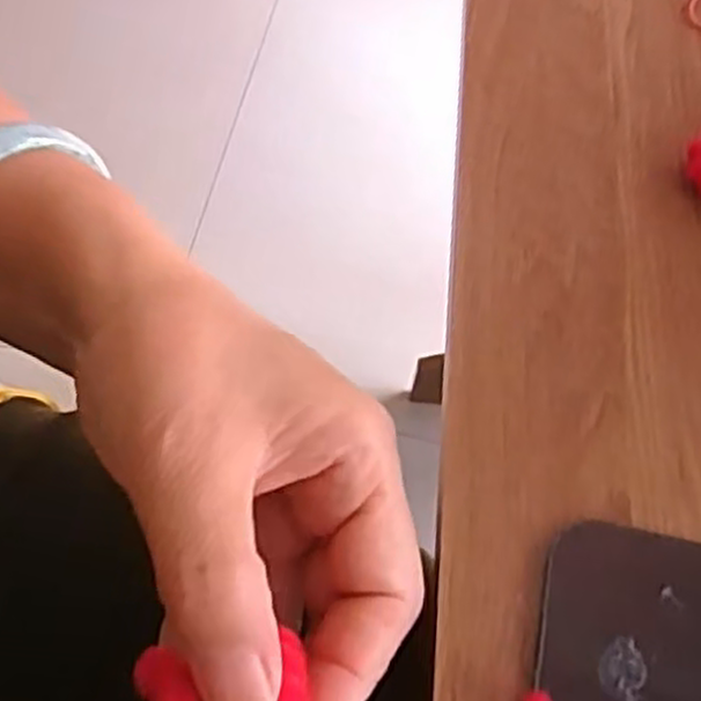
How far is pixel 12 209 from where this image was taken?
9.46 inches

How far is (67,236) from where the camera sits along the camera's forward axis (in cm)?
22.9

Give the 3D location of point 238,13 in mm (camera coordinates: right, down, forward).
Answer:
(-190, -576, 1401)

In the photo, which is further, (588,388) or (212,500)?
(588,388)

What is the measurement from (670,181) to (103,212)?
218mm

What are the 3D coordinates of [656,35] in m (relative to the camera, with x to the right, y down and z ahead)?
(0.132, -0.136, 0.355)

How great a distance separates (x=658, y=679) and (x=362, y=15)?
127.1 centimetres

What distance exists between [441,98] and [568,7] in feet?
3.486

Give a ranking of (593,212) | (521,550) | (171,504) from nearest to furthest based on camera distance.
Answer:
(171,504)
(521,550)
(593,212)

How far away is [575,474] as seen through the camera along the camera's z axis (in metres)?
0.290

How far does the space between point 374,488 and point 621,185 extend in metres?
0.188

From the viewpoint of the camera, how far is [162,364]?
0.196m

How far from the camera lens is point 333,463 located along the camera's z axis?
203mm

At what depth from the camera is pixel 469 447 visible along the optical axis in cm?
29.2

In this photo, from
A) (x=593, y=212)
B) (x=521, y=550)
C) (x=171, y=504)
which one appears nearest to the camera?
(x=171, y=504)

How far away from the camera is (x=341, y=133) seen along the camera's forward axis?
56.45 inches

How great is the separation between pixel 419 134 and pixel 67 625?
45.50 inches

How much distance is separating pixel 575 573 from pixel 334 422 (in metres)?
0.115

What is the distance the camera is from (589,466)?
0.291 m

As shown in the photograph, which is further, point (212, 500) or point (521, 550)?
point (521, 550)

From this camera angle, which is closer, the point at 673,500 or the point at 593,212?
the point at 673,500

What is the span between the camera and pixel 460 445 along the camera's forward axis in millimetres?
292

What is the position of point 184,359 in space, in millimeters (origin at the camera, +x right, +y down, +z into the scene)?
(-38, 1, 198)
